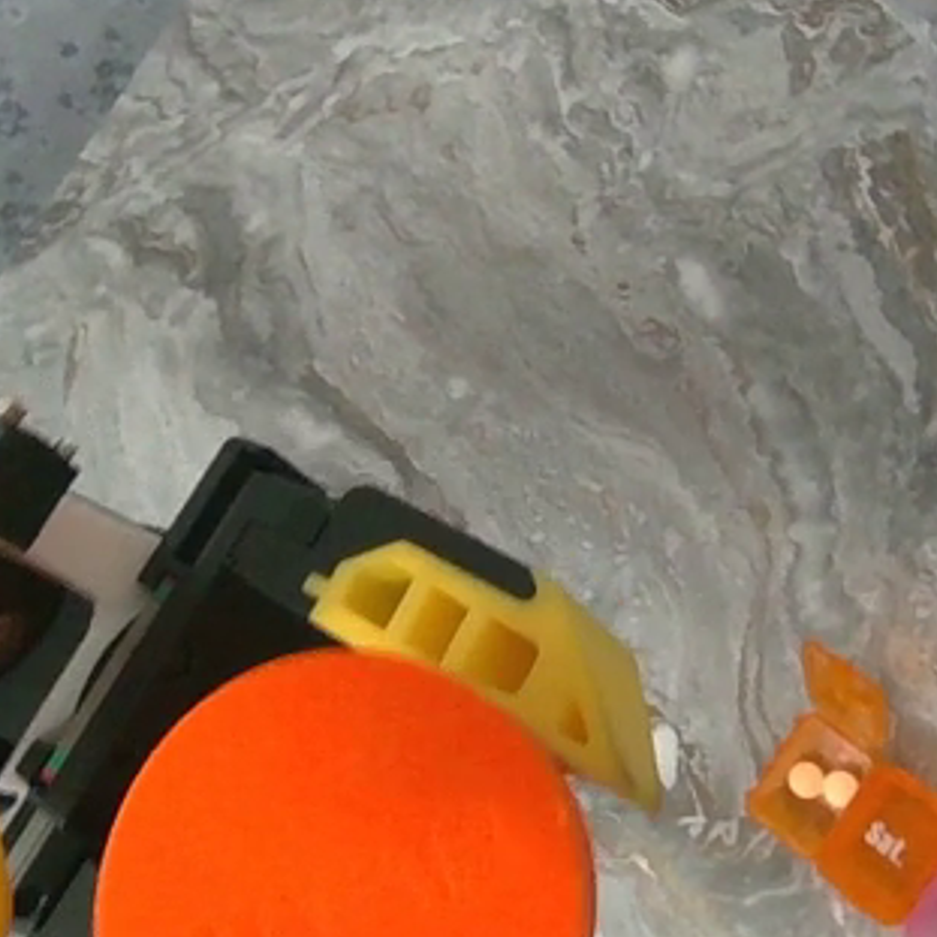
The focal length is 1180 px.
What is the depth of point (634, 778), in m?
0.182
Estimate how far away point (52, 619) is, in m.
0.180
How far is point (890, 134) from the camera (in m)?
0.453
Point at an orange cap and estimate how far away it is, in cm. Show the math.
Pixel: (341, 917)
Opposite edges: (97, 881), (592, 881)
Size in the image = 592 − 97 = 495 px
Actual size ≈ 4.9 cm
Distance = focal length × actual size ÷ size in the image = 1180 × 4.9 ÷ 495 = 11.7 cm
